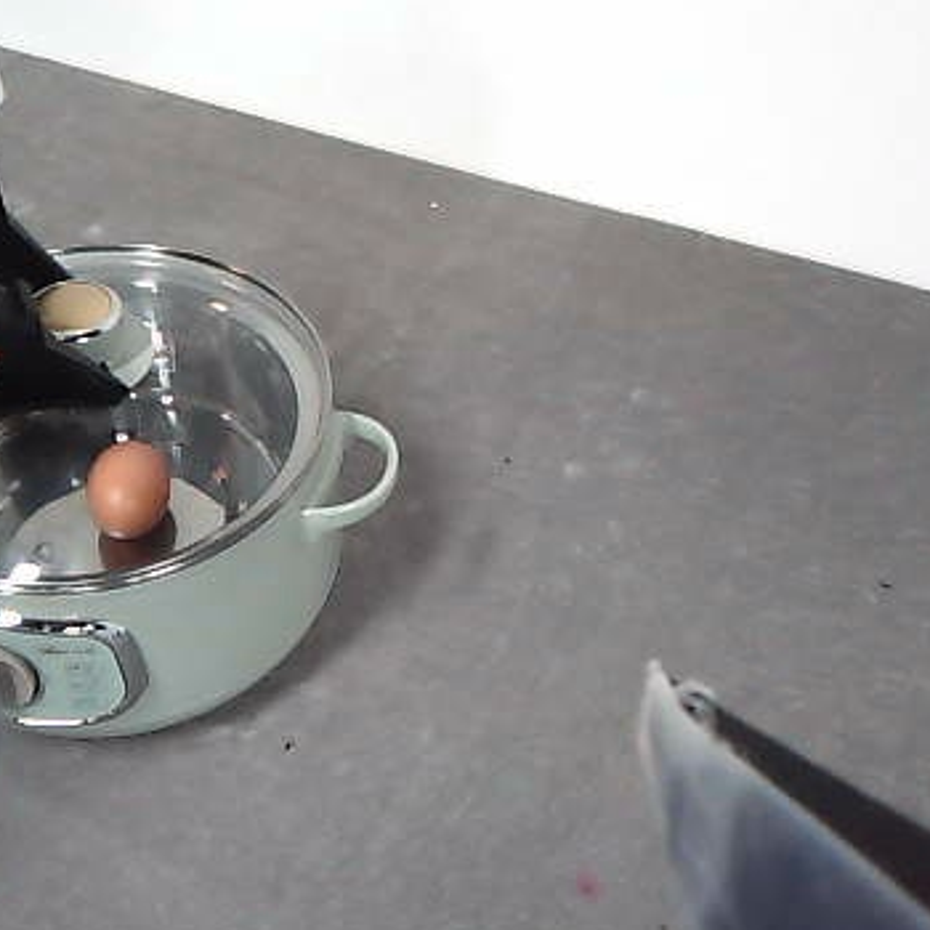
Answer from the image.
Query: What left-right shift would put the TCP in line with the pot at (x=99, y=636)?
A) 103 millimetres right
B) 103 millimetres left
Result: B
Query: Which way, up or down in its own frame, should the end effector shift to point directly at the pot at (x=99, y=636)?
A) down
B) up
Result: A
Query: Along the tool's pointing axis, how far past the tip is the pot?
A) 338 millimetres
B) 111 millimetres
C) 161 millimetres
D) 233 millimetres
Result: A
